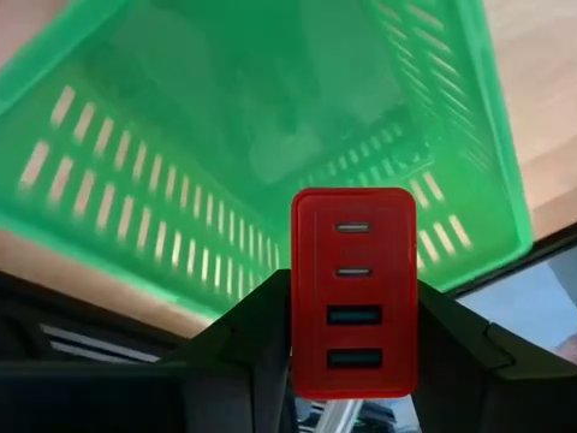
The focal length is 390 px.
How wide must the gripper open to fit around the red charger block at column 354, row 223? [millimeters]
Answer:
26 millimeters.
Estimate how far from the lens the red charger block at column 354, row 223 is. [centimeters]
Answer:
8.3 centimeters.
